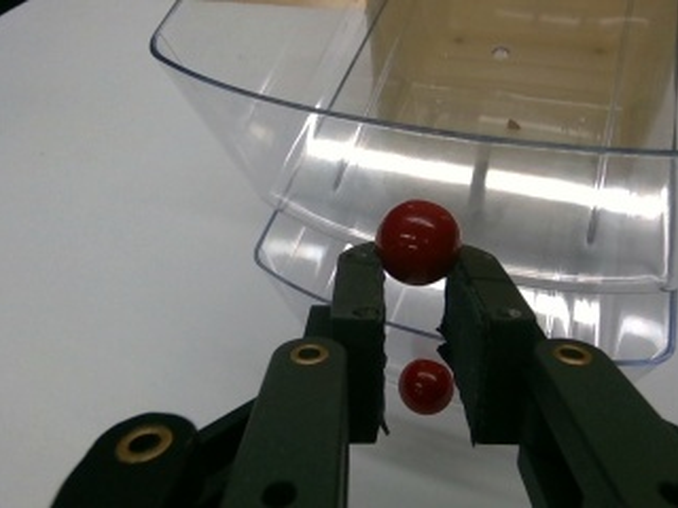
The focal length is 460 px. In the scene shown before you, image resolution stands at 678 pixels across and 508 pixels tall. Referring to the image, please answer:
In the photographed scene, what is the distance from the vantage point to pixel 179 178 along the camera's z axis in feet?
0.944

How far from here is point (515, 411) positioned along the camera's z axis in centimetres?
7.6

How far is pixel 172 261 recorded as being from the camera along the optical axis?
243 millimetres

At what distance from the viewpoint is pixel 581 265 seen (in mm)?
201

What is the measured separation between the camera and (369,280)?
9.1 cm

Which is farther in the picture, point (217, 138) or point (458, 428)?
point (217, 138)

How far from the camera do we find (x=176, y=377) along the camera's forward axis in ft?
0.649

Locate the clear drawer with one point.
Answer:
[607,180]

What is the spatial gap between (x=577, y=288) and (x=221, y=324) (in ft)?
0.521

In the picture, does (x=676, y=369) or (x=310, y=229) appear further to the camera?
(x=310, y=229)

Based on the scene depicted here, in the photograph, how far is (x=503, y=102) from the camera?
11.14 inches

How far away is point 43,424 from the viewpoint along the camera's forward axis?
0.193 metres

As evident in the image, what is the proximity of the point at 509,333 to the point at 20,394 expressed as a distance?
213mm

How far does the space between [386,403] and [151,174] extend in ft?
0.684

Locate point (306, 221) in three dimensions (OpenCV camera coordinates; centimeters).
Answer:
(-1.7, -1.7, 24.7)

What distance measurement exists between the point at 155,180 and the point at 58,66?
22.1cm

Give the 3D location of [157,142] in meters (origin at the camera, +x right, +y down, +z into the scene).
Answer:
(-0.121, -0.075, 0.318)
